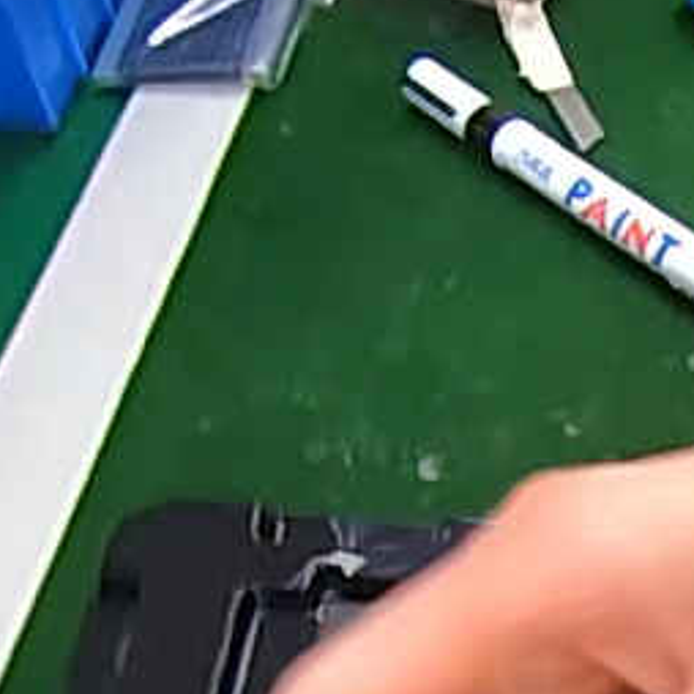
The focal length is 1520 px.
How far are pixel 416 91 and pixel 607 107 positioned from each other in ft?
0.193

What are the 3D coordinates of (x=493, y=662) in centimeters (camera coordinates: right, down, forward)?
(2.0, 4.4, 20.9)

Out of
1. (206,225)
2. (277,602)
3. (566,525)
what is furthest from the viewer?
(206,225)

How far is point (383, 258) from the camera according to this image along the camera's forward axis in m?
0.442

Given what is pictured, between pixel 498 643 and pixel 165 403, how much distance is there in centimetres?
22.2

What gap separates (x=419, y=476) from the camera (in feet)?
1.284

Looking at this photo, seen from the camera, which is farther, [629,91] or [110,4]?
[110,4]

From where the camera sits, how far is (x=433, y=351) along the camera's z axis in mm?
420

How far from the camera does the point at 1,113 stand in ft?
1.624

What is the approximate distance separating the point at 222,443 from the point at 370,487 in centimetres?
4.3

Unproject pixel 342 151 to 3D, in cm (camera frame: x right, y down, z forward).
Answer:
(-0.1, -6.0, 47.5)

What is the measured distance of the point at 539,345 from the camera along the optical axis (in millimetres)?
412

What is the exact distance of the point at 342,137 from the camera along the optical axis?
47.8 cm

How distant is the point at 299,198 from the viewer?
46.9cm

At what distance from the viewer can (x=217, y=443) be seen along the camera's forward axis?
408mm

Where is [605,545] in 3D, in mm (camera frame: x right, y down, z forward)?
(36, 27, 207)

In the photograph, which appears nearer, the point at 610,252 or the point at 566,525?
the point at 566,525

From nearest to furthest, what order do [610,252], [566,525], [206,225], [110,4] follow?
[566,525]
[610,252]
[206,225]
[110,4]

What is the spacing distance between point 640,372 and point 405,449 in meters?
0.066

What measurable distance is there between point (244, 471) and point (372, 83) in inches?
5.80

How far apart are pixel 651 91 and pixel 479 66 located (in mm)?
54

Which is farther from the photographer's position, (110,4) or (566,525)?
(110,4)

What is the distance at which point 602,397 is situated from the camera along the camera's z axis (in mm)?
399
